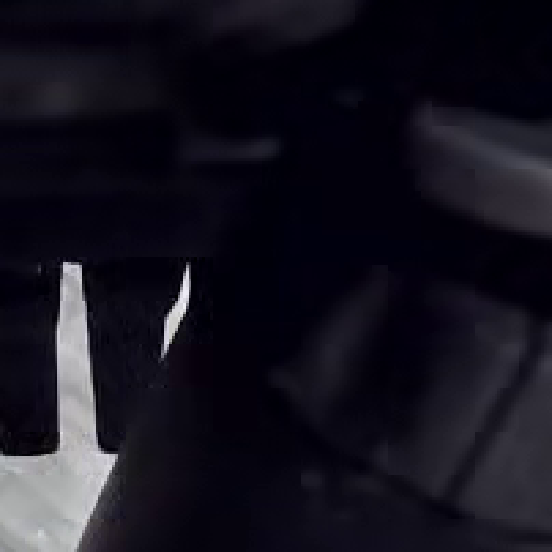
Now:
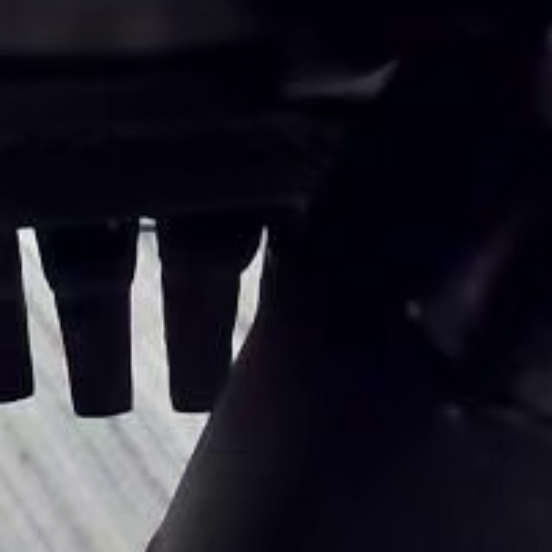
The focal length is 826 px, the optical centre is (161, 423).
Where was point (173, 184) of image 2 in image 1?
on the gripper
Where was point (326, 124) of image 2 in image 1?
on the gripper
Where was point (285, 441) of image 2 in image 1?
on the gripper
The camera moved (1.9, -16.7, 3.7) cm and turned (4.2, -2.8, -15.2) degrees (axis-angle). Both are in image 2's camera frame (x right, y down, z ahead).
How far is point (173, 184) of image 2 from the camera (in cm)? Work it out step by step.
Same point in image 1: it moves with the camera, so can't triangulate
Estimated depth ≈ 7.3 cm
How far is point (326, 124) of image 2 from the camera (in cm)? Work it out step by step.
Same point in image 1: it moves with the camera, so can't triangulate
Estimated depth ≈ 6.3 cm
